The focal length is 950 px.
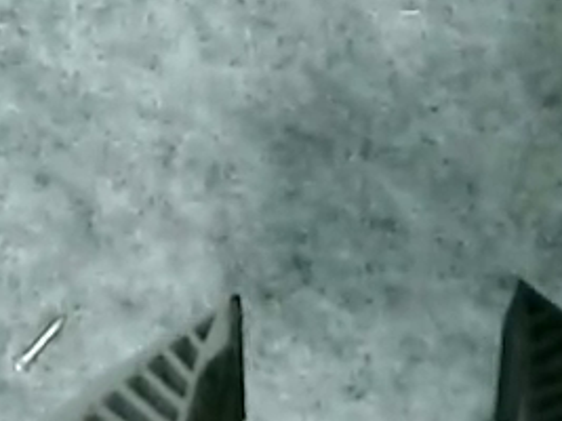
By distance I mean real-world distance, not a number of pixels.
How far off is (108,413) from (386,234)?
53mm

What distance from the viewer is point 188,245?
0.466ft

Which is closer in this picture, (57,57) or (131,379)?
(131,379)

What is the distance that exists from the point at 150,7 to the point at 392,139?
4.0cm

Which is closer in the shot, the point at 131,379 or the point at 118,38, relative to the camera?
the point at 131,379

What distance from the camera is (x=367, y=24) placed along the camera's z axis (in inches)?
5.33

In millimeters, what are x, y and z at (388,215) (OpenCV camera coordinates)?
(16, 1, 139)

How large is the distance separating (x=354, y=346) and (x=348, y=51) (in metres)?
0.044

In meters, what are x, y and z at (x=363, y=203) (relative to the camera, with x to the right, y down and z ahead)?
(0.012, -0.001, 0.139)

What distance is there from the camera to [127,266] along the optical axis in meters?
0.143

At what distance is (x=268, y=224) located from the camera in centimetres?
14.1

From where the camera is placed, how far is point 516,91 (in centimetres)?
13.5

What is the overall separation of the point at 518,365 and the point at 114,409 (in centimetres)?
4.5

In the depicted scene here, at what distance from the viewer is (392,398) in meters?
0.143

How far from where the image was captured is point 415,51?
5.32 inches

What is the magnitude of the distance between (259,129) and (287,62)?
0.035 feet

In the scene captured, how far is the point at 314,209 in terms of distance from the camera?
140mm

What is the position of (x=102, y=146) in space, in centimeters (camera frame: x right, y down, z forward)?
(-2.6, -0.9, 14.1)

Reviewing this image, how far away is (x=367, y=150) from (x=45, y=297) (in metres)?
0.053

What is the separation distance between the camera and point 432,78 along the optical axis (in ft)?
0.445
